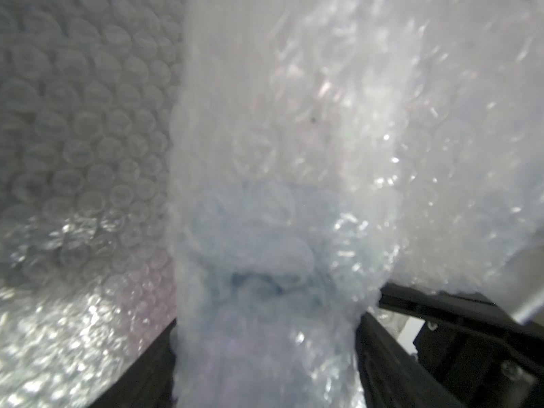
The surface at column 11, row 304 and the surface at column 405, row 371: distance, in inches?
5
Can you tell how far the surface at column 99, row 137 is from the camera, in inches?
4
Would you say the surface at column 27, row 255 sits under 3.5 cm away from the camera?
No
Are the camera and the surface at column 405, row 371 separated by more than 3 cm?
Yes
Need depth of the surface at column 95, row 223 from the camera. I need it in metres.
0.10
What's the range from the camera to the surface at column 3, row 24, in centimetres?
7
